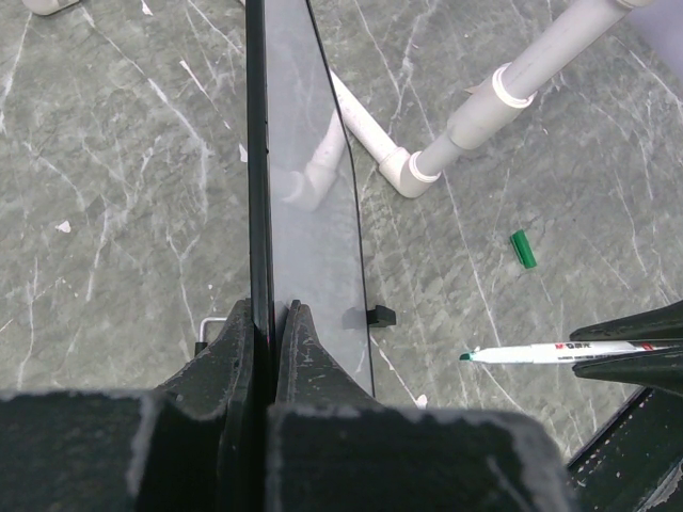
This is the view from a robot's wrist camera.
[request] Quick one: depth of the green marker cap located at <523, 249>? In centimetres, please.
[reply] 50.6
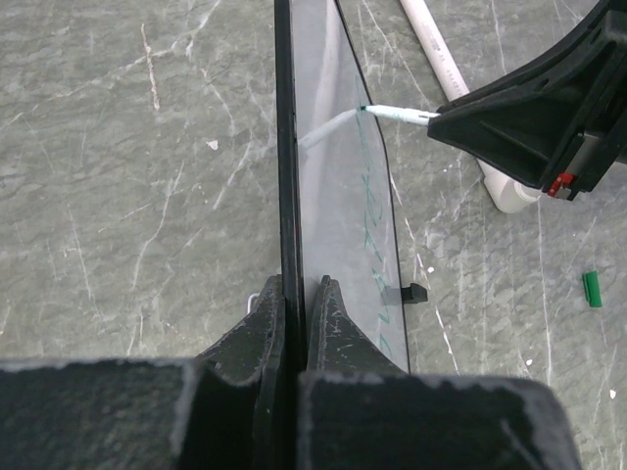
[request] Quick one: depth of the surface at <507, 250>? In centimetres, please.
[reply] 47.0
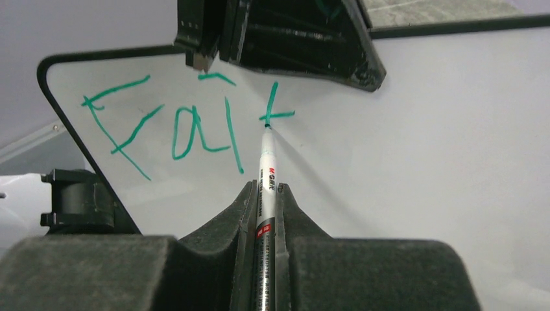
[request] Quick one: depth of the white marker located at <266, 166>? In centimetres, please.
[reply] 15.4
